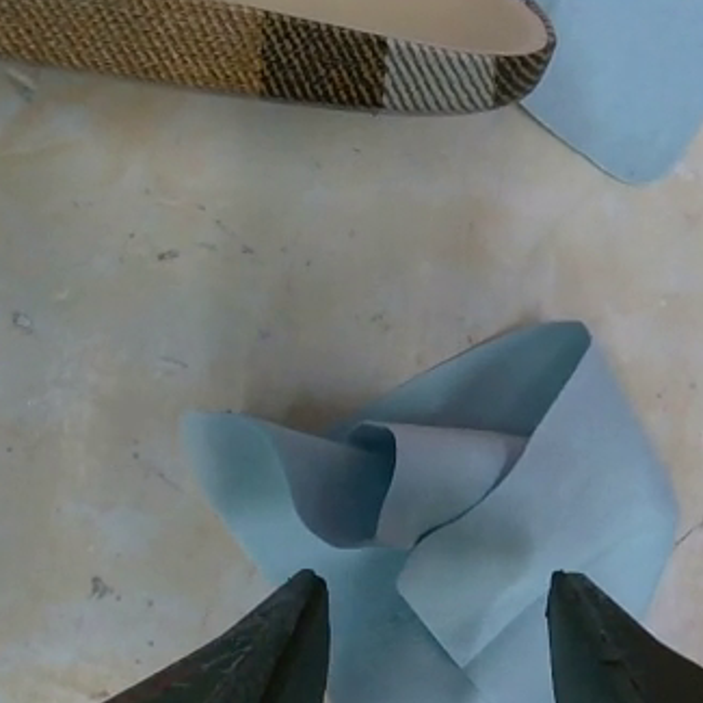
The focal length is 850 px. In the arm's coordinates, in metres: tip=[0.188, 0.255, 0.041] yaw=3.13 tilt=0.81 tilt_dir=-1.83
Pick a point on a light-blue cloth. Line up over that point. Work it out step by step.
Light-blue cloth: pixel (505, 470)
Spot straight below the gripper: (439, 582)
Error right in the image ≈ 0.010 m
Error up in the image ≈ 0.020 m
Image right, in the arm's axes = (cos(yaw), sin(yaw)) = (cos(3.13), sin(3.13)) = (-1.000, 0.012)
Image up, in the arm's axes = (-sin(yaw), cos(yaw)) = (-0.012, -1.000)
Move = error right × image right + error up × image up = 0.010 × (-1.000, 0.012) + 0.020 × (-0.012, -1.000) = (-0.010, -0.020) m
Goal = tip + move = (0.188, 0.255) + (-0.010, -0.020) = (0.178, 0.235) m
Length of the move = √((-0.010)² + (-0.020)²) = 0.022 m
Lined up before moving (within 0.02 m)? 0.022 ≥ 0.02, so no
